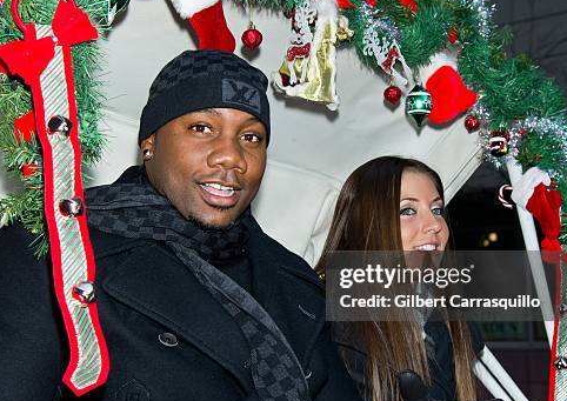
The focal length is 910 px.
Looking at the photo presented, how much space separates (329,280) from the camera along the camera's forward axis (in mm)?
2940

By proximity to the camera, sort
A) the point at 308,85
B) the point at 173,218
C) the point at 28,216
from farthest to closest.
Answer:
the point at 308,85, the point at 173,218, the point at 28,216

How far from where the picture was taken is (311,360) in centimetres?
239

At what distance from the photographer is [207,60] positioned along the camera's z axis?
218 centimetres

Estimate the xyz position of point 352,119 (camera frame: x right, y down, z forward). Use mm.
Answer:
(241, -284, 3183)

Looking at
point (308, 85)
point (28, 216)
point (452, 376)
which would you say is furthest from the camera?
point (452, 376)

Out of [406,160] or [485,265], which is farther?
[485,265]

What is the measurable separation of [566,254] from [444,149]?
63 cm

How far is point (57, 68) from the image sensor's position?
5.28 ft

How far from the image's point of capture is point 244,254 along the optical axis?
2.37m

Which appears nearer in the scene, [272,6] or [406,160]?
[272,6]

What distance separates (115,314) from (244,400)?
36cm

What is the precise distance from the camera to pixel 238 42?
8.82ft

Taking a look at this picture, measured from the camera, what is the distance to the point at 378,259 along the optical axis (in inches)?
116

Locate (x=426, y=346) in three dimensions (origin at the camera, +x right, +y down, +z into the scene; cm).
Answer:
(47, 48, 297)

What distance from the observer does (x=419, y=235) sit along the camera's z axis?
296cm

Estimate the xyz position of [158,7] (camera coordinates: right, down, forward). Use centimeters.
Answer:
(-33, -51, 239)

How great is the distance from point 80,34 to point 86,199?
1.90ft

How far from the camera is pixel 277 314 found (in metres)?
2.28

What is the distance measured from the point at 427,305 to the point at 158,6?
1354 millimetres

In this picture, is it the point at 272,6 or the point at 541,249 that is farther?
the point at 541,249

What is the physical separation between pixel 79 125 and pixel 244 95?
52 centimetres

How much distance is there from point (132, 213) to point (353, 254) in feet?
3.55
